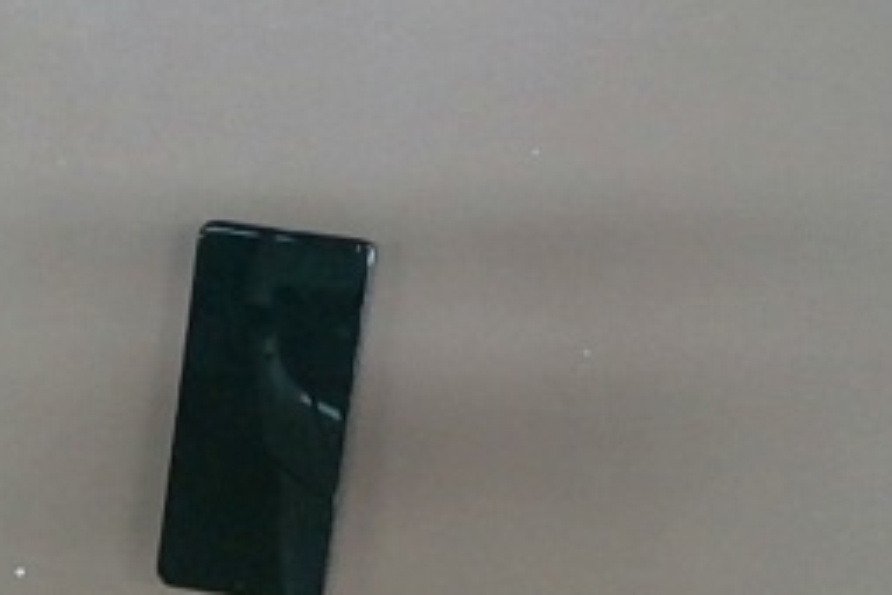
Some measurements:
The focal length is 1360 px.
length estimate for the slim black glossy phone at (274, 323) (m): 0.155
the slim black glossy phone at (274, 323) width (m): 0.068
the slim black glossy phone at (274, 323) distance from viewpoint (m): 0.553
